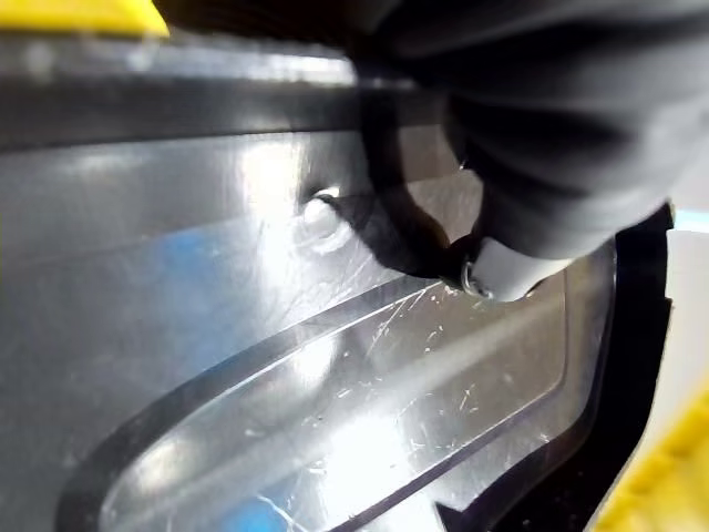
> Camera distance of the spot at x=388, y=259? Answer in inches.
4.4
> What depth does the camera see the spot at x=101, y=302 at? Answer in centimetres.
7.3
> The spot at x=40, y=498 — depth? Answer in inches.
2.8
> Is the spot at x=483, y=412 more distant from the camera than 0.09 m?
yes
